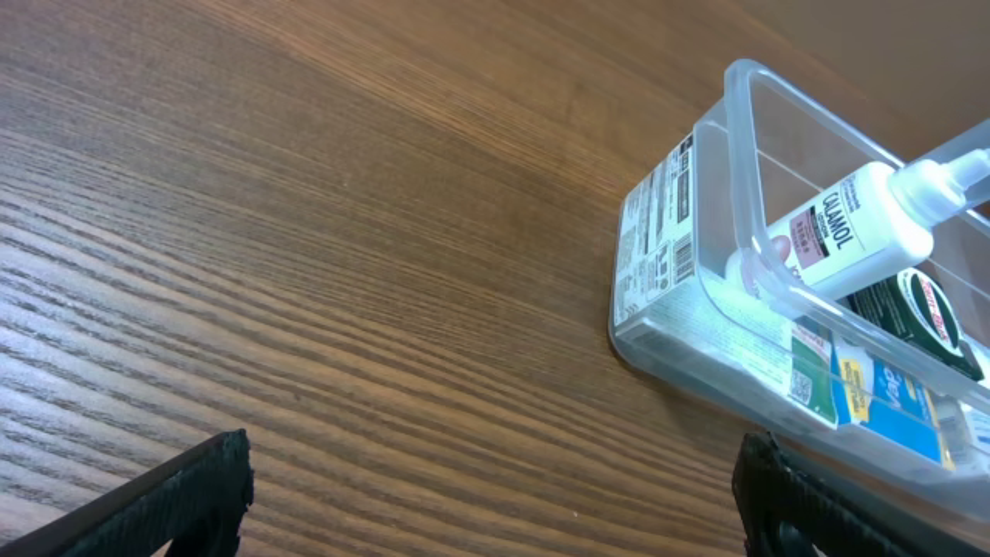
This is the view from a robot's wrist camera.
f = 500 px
* **finger-to-leaning bottle @ (x=843, y=232) gap:** 0.23m
* **jaw tip to the container @ (x=727, y=310) distance:** 0.16m
